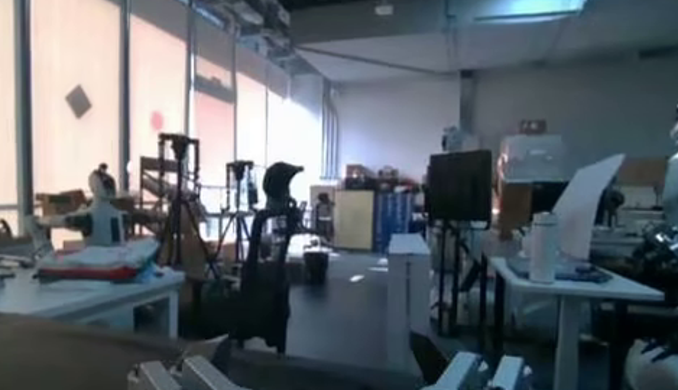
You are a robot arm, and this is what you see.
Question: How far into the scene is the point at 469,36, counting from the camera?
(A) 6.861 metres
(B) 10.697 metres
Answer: (A)

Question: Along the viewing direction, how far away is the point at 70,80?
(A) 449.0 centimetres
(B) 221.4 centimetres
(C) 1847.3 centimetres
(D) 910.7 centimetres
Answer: (A)

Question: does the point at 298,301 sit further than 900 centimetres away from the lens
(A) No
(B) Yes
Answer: (A)

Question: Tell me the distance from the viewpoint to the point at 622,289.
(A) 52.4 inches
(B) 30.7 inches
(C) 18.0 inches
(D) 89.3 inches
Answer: (A)

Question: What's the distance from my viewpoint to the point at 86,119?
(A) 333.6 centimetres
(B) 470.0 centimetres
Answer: (B)

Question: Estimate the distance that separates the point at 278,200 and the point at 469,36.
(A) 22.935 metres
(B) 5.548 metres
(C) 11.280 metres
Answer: (B)

